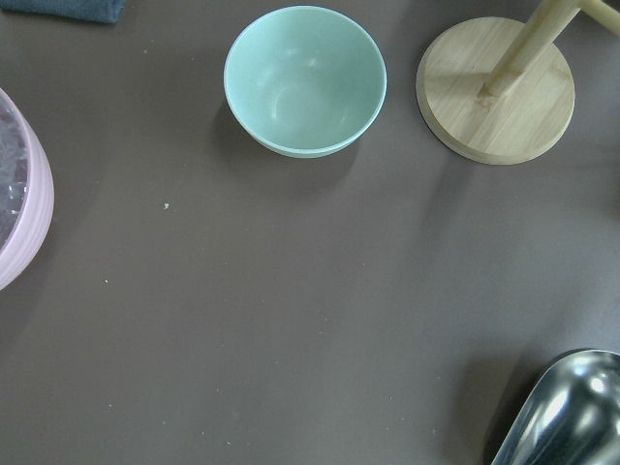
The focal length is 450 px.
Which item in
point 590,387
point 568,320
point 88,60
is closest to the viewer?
point 590,387

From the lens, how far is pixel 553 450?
0.35 meters

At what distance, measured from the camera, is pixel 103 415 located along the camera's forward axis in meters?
0.36

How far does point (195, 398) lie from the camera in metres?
0.37

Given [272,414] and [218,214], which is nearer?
[272,414]

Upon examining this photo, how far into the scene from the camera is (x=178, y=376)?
1.217 feet

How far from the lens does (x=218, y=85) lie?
428 mm

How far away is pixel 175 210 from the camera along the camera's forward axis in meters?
0.40

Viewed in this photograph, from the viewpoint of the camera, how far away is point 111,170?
0.41 metres

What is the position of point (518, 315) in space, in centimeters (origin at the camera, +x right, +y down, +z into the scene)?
(18.0, 7.3, 38.9)

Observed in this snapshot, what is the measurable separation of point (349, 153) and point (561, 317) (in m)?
0.24

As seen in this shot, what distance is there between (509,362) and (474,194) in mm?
150

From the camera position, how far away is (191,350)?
37.5 centimetres

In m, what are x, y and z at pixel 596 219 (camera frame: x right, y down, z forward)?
(0.261, -0.011, 0.409)

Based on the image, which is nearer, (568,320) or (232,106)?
(232,106)

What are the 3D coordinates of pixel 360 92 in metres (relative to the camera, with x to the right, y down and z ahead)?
(0.043, -0.121, 0.392)

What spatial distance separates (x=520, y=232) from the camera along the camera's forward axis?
40.5 centimetres

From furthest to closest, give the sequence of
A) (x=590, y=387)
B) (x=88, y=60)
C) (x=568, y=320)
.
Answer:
(x=88, y=60), (x=568, y=320), (x=590, y=387)

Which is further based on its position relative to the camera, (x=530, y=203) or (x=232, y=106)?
(x=530, y=203)

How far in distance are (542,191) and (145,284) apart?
0.37 meters

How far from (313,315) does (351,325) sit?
0.03 metres

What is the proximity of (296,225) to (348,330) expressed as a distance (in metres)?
0.10

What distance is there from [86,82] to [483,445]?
479mm
